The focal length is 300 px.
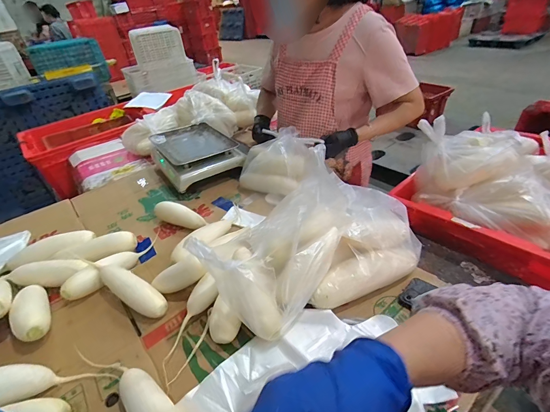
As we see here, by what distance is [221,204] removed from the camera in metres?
0.970

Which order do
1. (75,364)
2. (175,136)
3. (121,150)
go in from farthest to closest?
(121,150) → (175,136) → (75,364)

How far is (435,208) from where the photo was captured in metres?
0.746

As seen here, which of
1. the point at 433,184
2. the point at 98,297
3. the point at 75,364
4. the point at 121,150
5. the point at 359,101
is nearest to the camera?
the point at 75,364

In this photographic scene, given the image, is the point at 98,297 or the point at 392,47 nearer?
the point at 98,297

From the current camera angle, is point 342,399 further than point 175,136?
No

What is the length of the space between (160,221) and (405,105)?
0.809m

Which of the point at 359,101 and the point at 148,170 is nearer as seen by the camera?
the point at 359,101

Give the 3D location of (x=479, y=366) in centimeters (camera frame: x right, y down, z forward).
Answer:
(16.8, 13.2, 24.9)

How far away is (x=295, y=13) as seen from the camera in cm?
91.8

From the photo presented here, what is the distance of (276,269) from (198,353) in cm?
21.9

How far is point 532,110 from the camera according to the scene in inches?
84.08

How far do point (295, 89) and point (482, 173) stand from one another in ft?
1.839

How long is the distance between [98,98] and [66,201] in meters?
1.796

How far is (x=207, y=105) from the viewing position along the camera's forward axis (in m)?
1.332

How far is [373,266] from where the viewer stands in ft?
1.939

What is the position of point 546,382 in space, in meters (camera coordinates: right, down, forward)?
(0.211, 0.138, 0.237)

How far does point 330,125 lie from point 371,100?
14.0 cm

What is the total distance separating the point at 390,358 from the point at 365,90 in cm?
83.1

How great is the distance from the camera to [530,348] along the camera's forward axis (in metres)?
0.252

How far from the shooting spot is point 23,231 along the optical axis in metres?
0.949

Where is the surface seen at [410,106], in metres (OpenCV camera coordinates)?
(0.400, -0.294, 0.897)

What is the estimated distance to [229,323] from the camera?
21.67 inches
